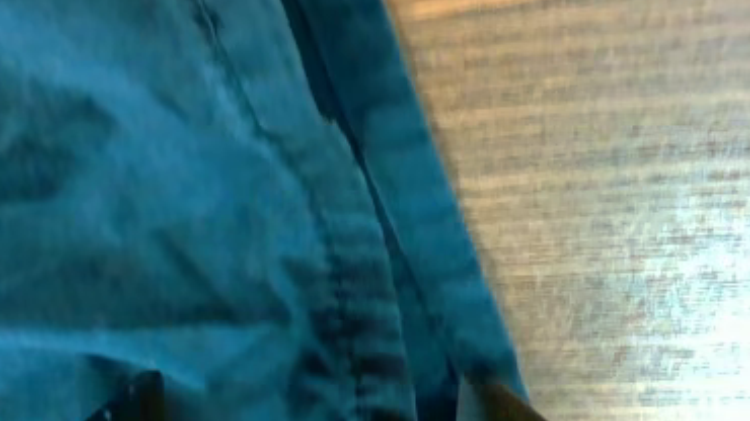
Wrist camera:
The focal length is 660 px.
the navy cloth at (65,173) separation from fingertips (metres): 0.064
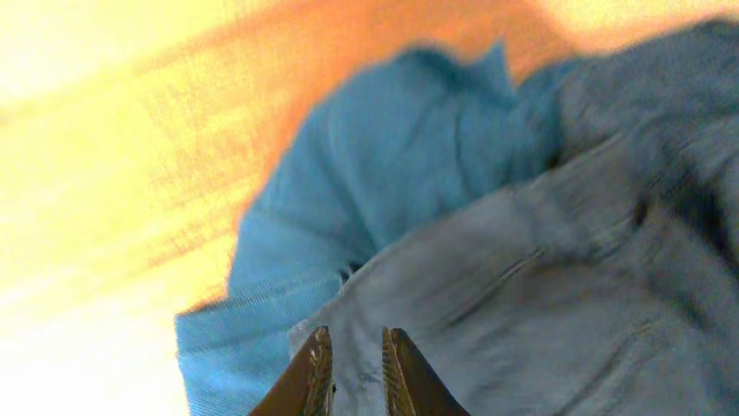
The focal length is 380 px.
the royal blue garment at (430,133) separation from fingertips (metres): 0.158
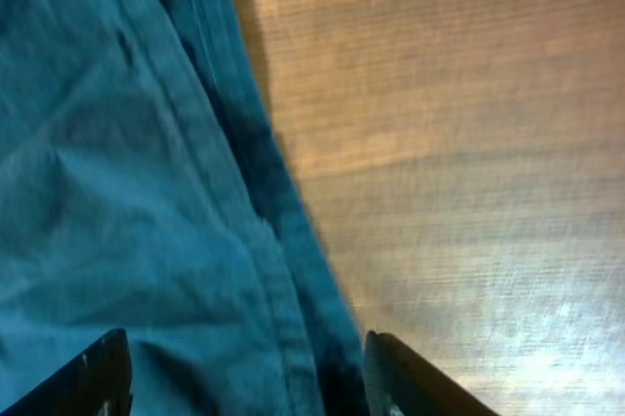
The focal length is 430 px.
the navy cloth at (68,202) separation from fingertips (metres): 0.091
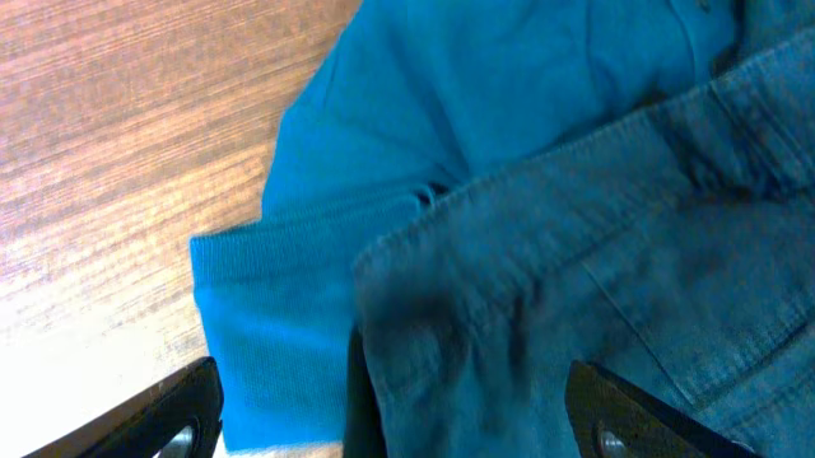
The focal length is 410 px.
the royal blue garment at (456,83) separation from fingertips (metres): 0.116
